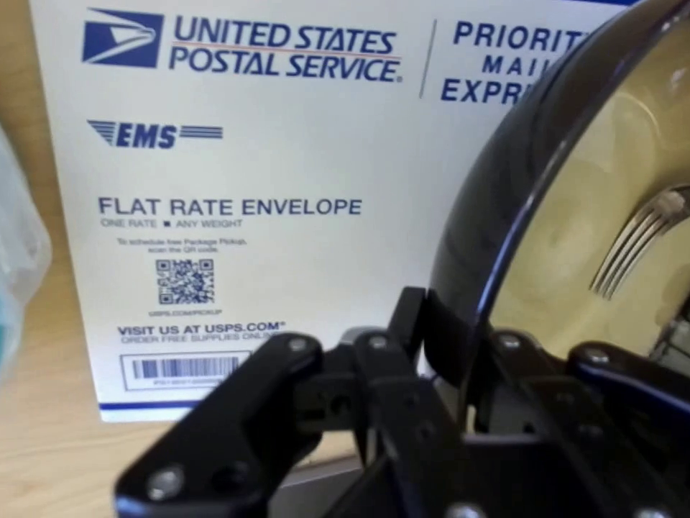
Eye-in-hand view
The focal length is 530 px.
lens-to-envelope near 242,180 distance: 9 in
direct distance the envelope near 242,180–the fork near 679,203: 7 in
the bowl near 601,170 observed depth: 8 in
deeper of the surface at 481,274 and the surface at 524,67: the surface at 524,67
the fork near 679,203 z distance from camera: 9 in
